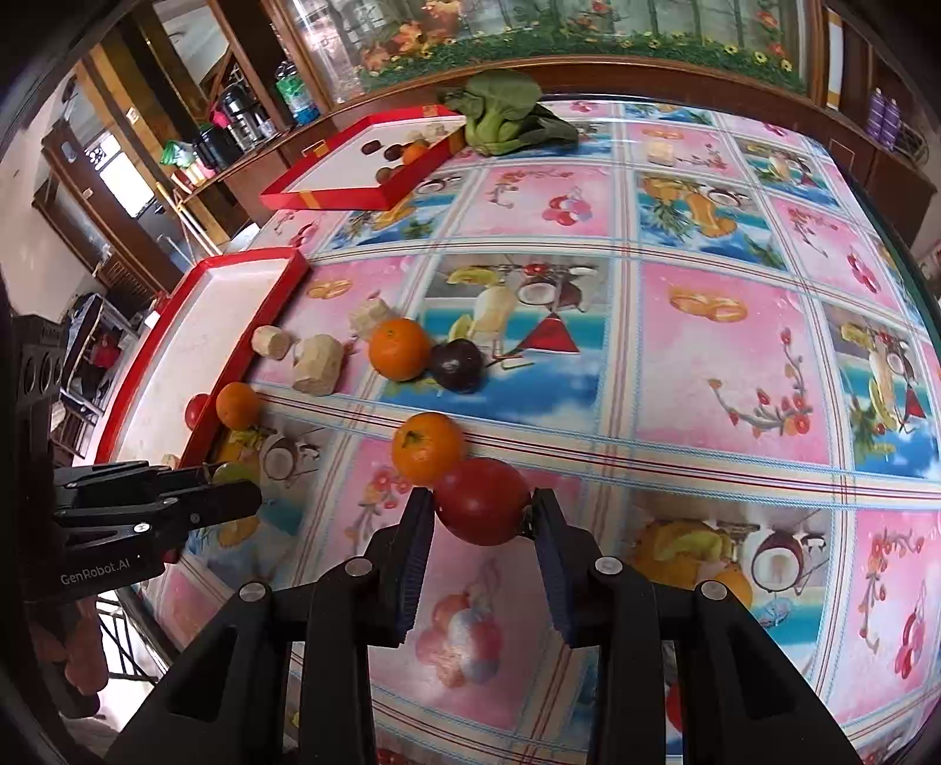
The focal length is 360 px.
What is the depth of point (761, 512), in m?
0.13
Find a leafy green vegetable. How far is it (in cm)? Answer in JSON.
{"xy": [501, 110], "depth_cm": 28.2}
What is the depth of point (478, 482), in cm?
11.1
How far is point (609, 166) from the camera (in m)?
0.28
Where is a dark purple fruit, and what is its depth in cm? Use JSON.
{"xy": [456, 365], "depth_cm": 18.2}
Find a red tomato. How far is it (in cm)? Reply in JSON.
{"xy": [481, 498], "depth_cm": 10.8}
